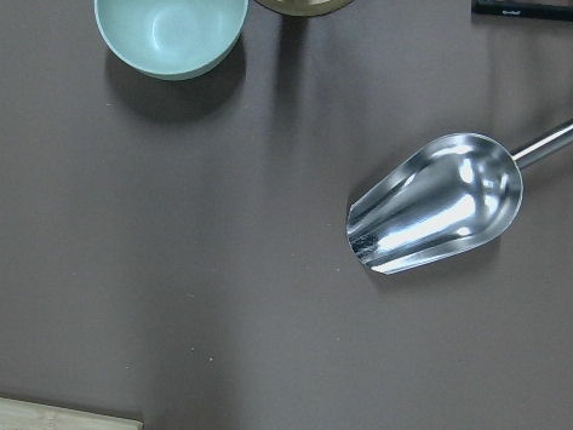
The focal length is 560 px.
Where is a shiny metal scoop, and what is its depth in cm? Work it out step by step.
Location: (453, 196)
Edges: (472, 133), (503, 229)
Span in the image = sqrt((503 - 472)**2 + (229 - 133)**2) = 101 px
Real span ~ 8.5 cm
Distance from the camera = focal length * real span / span in the image = 560 * 8.5 / 101 = 47.1 cm
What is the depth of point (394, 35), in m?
0.526
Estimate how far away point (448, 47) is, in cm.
52.2
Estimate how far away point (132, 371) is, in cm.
52.3
